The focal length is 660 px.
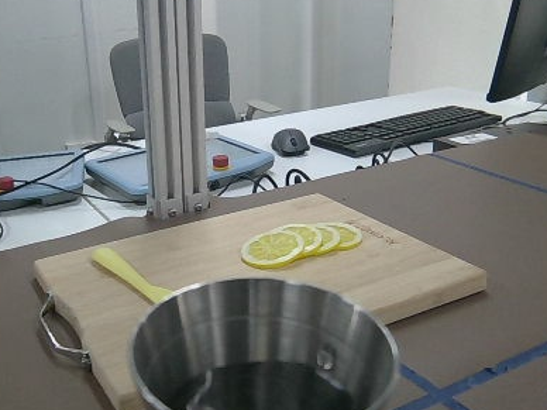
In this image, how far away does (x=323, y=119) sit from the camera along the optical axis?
4.581 ft

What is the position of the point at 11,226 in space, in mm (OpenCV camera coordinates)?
(-410, 33, 995)

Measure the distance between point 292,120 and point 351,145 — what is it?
0.25 m

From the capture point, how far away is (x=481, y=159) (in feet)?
2.76

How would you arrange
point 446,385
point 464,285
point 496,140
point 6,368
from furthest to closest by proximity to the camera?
point 496,140, point 464,285, point 6,368, point 446,385

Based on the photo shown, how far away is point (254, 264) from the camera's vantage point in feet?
1.86

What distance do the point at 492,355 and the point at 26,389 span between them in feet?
1.09

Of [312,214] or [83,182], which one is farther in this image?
[83,182]

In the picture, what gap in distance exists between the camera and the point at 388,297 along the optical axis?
52.1 centimetres

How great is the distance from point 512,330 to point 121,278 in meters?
0.32

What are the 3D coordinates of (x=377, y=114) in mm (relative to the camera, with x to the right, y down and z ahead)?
(212, -187, 1386)

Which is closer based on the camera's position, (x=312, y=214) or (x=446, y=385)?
(x=446, y=385)

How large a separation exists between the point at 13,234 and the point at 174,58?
0.46 meters

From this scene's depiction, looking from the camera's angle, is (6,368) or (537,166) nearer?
(6,368)

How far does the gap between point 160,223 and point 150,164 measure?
0.213 ft

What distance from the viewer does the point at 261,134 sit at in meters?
1.33

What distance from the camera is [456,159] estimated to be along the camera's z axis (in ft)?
2.78

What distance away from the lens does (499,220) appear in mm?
680

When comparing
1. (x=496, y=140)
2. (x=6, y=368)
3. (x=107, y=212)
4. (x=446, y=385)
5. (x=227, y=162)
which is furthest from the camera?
(x=227, y=162)

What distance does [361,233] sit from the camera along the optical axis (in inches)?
24.70

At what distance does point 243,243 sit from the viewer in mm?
622

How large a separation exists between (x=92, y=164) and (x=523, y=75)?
754mm

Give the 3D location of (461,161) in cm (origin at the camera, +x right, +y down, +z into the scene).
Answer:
(23.1, -5.4, 84.1)
